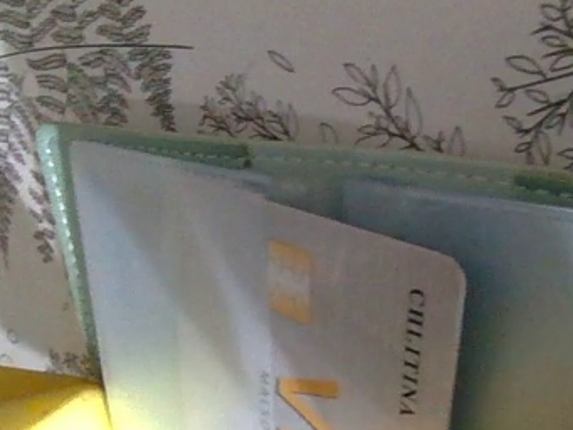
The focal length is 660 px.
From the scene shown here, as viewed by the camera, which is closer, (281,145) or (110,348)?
(281,145)

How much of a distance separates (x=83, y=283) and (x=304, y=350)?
81 mm

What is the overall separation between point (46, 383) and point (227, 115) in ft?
0.261

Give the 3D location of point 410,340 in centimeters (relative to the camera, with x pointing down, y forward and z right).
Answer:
(1.6, 8.0, 1.5)

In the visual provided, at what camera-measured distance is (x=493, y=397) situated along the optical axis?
0.079 metres

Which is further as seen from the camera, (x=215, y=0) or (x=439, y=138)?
(x=215, y=0)

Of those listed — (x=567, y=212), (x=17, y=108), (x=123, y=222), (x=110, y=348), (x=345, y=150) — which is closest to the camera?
(x=567, y=212)

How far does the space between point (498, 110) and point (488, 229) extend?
0.65 inches

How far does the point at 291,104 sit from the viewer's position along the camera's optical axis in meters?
0.105

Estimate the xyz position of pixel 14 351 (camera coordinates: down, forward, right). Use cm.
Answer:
(4.0, 19.6, -7.8)

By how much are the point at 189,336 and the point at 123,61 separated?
55 millimetres

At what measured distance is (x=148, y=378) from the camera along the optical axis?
0.133 m

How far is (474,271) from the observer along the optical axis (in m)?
0.077

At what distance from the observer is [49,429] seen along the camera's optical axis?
13.8cm

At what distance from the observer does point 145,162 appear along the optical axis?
0.114 metres

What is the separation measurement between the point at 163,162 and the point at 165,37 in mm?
27

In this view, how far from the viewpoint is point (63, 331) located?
0.173m

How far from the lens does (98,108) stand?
142 mm

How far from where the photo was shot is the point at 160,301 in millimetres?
120

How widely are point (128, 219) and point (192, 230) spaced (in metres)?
0.018

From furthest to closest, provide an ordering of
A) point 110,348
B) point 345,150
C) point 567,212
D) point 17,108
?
point 17,108 → point 110,348 → point 345,150 → point 567,212

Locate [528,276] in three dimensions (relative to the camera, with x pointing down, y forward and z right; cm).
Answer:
(0.7, 7.3, 2.8)

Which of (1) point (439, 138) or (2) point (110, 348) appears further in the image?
(2) point (110, 348)
